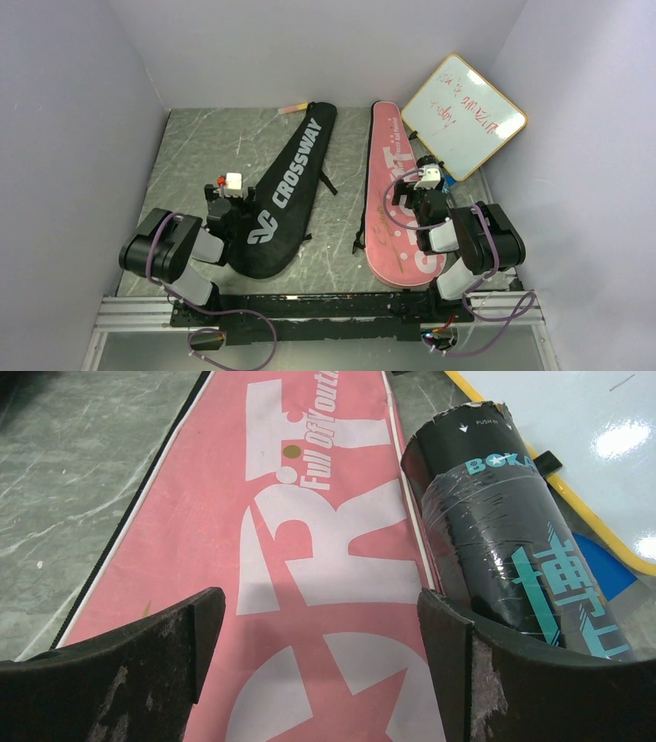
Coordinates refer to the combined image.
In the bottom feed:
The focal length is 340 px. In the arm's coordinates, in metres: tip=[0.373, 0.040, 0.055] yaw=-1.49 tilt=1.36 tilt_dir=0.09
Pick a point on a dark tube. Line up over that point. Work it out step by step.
Dark tube: pixel (496, 534)
Where the gripper would land: (323, 609)
Gap right in the image ≈ 0.076 m
Gap up in the image ≈ 0.023 m
Image right, in the arm's axes = (cos(yaw), sin(yaw)) = (cos(-1.49), sin(-1.49)) = (0.081, -0.997)
Image up, in the arm's axes = (-sin(yaw), cos(yaw)) = (0.997, 0.081)
Move = gap right × image right + gap up × image up = 0.076 × (0.081, -0.997) + 0.023 × (0.997, 0.081) = (0.029, -0.074) m
Target = tip + move = (0.373, 0.040) + (0.029, -0.074) = (0.402, -0.034) m
Distance to move = √(0.029² + (-0.074)²) = 0.079 m
Lined up to begin with (within 0.02 m)? 0.079 ≥ 0.02, so no
